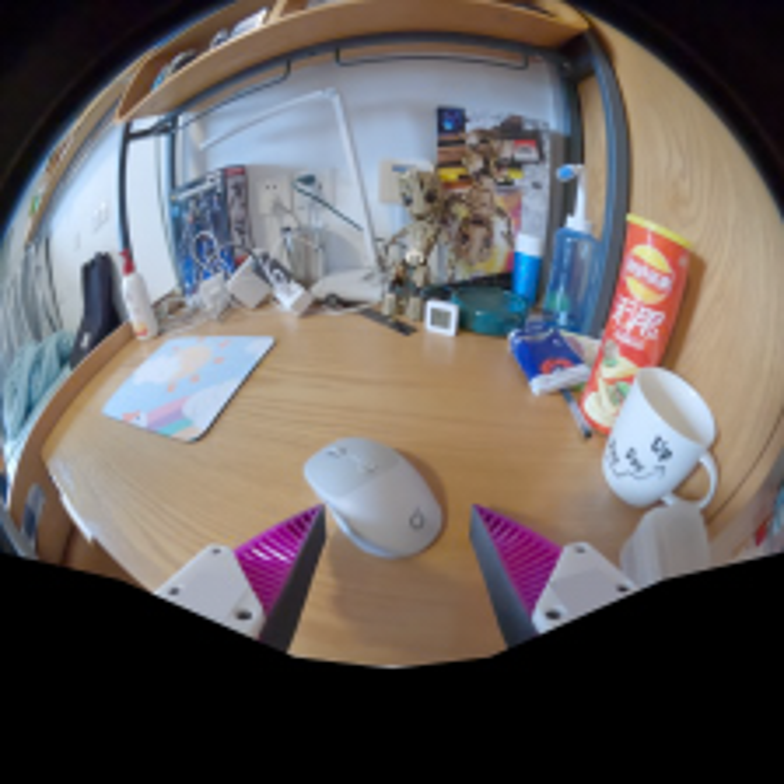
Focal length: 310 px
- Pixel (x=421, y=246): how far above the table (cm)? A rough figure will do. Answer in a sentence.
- Its height is 10 cm.
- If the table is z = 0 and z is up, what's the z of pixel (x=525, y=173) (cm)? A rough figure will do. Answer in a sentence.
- It's 24 cm up.
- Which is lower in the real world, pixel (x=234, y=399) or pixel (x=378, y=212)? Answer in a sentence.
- Pixel (x=234, y=399) is lower.
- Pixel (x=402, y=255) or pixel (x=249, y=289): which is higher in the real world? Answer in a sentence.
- It's pixel (x=402, y=255).
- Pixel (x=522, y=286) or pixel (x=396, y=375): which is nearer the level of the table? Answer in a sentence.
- Pixel (x=396, y=375) is lower.
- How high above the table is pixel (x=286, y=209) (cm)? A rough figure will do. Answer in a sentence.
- Its height is 17 cm.
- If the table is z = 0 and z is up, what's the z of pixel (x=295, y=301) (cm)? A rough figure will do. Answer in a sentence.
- It's 3 cm up.
